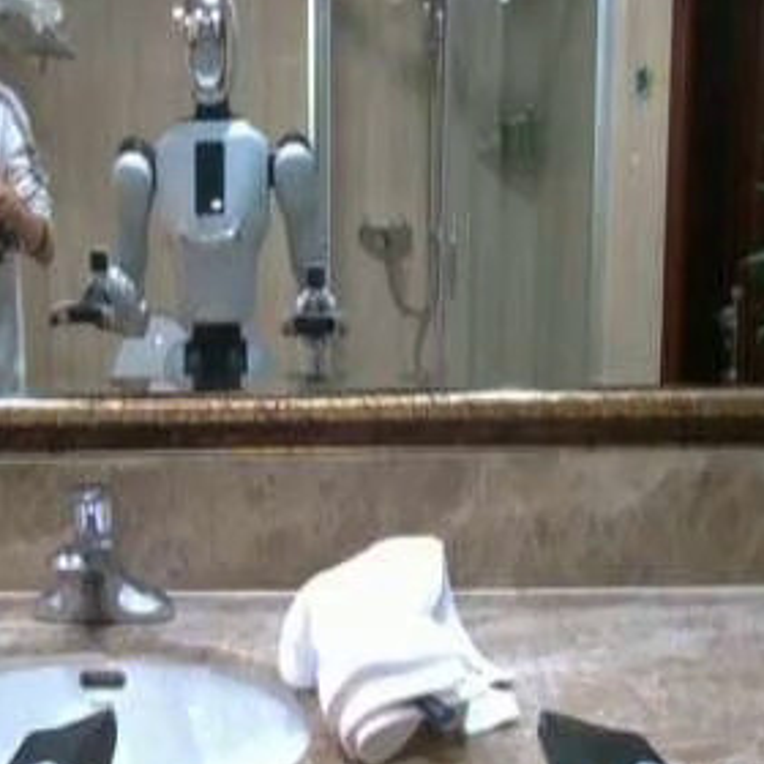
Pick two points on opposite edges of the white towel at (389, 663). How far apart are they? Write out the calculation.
True size ~ 14.9 cm
Edges: (339, 565), (422, 725)
Size in the image = sqrt((422 - 339)**2 + (725 - 565)**2) = 180 px
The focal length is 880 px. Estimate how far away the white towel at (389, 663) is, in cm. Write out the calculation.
Distance from the camera = focal length * true size / size in the image = 880 * 14.9 / 180 = 72.8 cm
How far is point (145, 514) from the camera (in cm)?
102.0
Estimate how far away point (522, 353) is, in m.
2.843
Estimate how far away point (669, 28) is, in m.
2.157
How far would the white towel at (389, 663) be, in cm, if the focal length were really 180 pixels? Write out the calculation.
Distance from the camera = focal length * true size / size in the image = 180 * 14.9 / 180 = 14.9 cm
